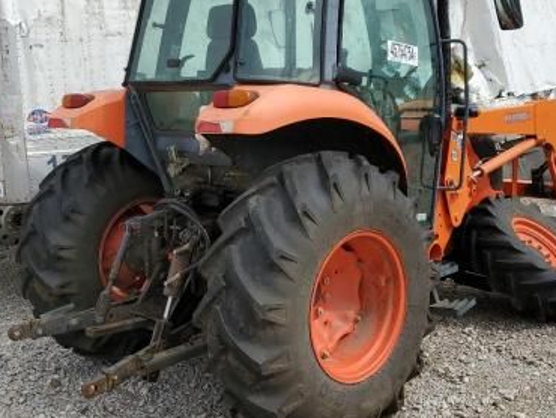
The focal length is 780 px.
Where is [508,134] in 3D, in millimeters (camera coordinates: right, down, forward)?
(1521, -491, 5146)

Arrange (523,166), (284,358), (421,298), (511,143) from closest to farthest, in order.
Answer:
1. (284,358)
2. (421,298)
3. (511,143)
4. (523,166)

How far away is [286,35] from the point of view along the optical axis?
11.9 ft

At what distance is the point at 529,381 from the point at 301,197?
1.73 metres

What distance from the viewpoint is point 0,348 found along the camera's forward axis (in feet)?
16.8

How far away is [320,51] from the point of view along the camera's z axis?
12.0 ft

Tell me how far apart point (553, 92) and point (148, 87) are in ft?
19.7

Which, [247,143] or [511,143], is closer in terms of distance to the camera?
[247,143]

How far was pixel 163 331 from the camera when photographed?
3472 mm

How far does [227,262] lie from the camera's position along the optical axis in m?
3.08

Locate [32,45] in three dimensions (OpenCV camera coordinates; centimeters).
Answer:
(-176, -117, 553)

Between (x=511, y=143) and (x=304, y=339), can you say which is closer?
(x=304, y=339)

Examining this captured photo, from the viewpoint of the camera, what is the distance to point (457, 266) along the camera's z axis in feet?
15.9

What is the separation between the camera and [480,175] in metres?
4.89

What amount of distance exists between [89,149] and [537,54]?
5860 mm

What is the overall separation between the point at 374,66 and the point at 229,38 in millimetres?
834

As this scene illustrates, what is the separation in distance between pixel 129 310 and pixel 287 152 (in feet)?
3.47

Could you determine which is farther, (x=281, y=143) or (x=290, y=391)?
(x=281, y=143)

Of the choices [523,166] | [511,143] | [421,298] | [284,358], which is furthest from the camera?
[523,166]

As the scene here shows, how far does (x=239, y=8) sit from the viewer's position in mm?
3587

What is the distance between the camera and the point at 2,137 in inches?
223

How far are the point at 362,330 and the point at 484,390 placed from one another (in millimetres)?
778

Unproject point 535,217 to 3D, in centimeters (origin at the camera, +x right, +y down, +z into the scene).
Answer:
(170, 5, 518)
